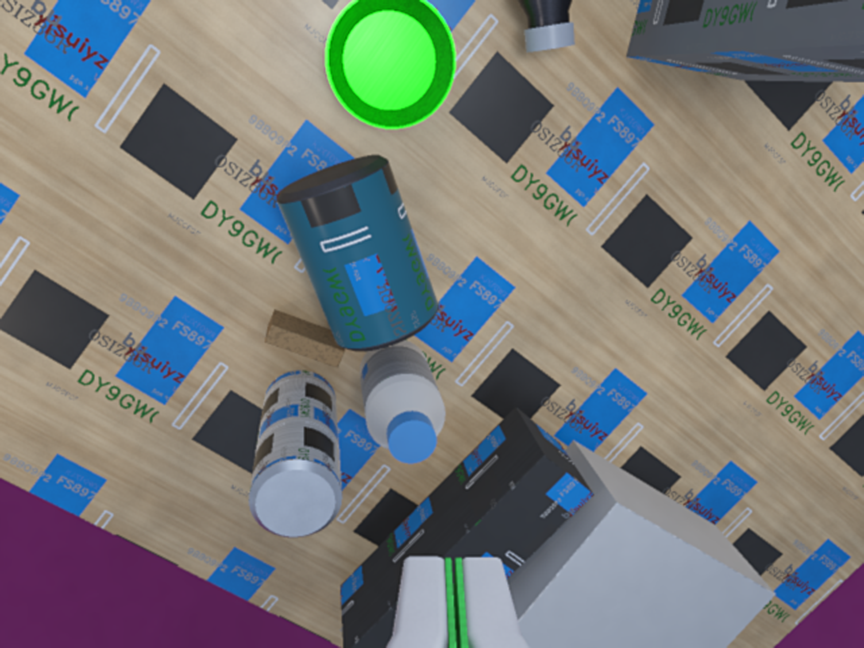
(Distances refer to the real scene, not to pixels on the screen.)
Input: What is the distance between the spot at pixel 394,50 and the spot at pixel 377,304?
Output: roughly 0.165 metres
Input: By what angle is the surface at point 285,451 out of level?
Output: roughly 90°
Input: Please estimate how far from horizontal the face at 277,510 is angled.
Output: roughly 0°
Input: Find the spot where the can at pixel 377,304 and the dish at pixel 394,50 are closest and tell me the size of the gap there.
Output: roughly 0.018 metres
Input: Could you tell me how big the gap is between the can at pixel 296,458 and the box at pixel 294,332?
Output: roughly 0.021 metres
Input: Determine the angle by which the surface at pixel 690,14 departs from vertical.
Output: roughly 0°
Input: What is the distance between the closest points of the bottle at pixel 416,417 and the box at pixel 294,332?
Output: roughly 0.021 metres
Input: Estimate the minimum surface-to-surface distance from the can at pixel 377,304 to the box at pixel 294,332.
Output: roughly 0.006 metres
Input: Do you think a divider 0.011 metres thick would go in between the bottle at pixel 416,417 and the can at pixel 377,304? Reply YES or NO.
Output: YES
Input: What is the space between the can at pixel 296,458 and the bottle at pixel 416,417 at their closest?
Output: roughly 0.021 metres
